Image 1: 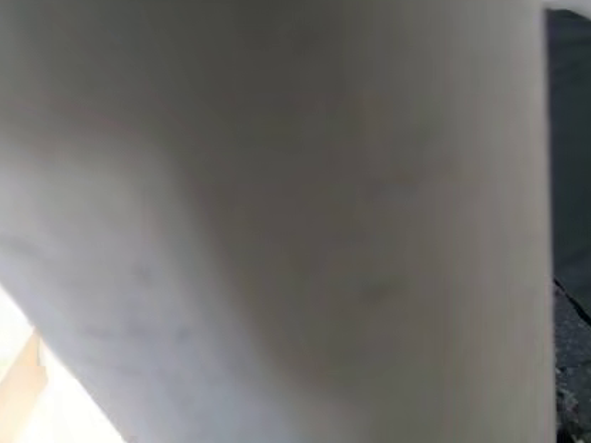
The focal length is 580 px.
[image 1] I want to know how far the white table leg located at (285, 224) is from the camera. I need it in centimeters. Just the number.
4.9

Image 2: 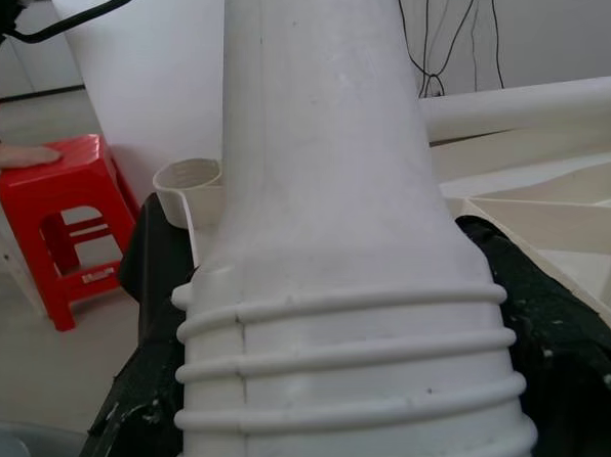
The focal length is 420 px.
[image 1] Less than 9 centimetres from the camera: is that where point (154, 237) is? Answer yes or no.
Yes.

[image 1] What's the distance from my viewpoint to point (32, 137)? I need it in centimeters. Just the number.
4.8

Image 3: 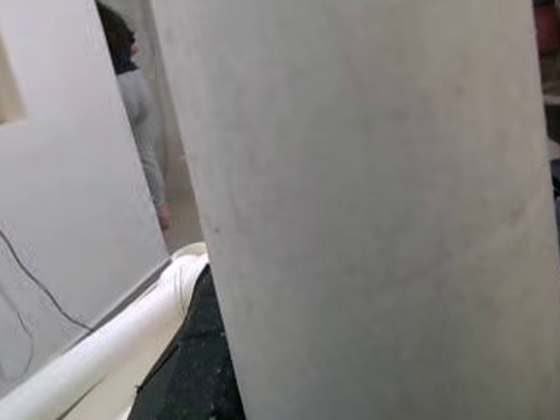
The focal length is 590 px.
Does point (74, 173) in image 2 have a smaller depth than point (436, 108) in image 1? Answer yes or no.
No.

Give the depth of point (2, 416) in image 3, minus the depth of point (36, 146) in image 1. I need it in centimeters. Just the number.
34.8

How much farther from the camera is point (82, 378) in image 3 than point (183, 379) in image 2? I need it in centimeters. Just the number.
38.1

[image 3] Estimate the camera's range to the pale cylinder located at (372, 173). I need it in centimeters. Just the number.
5.2

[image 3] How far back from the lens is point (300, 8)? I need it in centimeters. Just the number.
5.3

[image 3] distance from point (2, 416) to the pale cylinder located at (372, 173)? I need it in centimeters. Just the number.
40.8

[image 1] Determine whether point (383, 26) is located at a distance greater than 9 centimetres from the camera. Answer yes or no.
No.

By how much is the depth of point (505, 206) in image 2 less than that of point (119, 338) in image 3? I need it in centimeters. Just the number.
20.6

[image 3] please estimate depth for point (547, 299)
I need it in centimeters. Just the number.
5.6

